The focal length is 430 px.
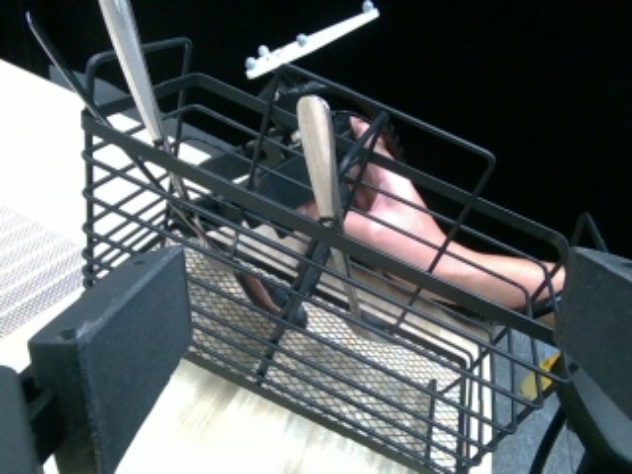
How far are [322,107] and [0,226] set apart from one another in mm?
265

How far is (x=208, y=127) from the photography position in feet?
4.843

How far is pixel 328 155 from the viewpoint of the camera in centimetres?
11.5

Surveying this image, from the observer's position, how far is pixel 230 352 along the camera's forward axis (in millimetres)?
247

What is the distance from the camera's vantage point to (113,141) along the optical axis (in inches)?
6.09

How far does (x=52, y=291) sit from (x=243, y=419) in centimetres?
13.4

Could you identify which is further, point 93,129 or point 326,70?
point 326,70

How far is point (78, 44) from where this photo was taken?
1434mm

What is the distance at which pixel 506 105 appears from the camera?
3.459 ft

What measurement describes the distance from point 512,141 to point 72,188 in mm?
1058

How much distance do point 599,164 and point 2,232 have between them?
1205 mm

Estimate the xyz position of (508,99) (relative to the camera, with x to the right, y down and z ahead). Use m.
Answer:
(0.482, -0.343, 1.045)

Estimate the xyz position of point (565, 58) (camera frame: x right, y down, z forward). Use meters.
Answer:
(0.576, -0.412, 0.953)

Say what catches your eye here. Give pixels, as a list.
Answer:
- wire basket (332,326)

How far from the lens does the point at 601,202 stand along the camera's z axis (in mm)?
1085

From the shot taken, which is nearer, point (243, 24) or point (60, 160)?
point (60, 160)

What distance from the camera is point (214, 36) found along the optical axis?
49.10 inches

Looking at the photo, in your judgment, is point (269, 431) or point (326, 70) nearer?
point (269, 431)
